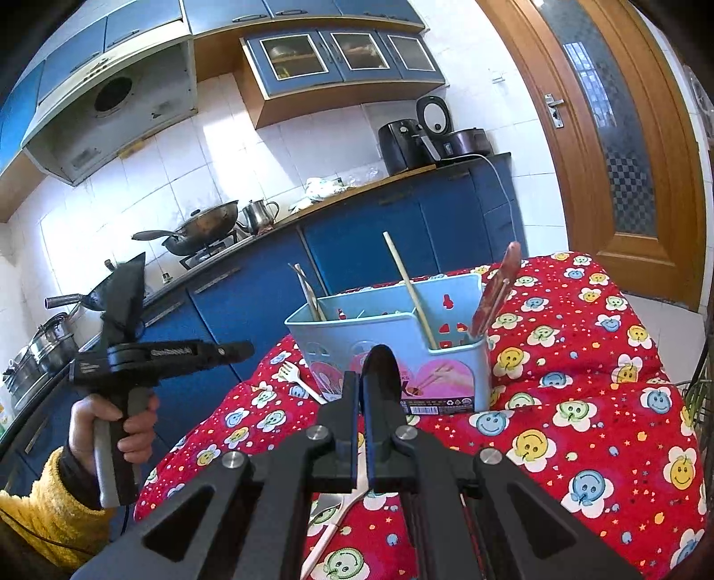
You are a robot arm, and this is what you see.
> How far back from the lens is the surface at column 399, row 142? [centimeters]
110.6 cm
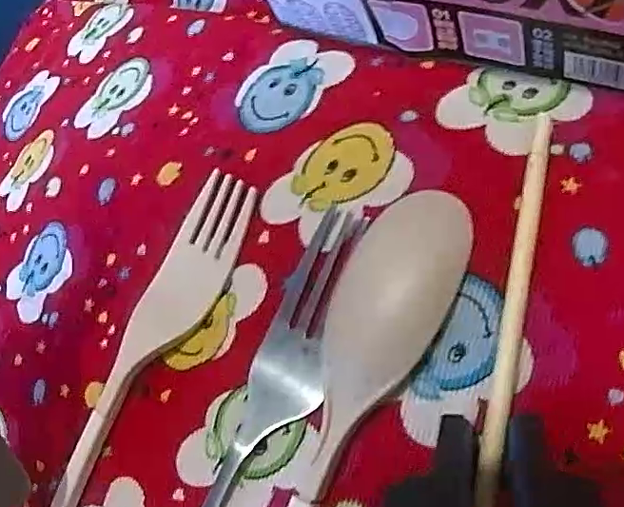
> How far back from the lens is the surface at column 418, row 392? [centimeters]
12.8 cm
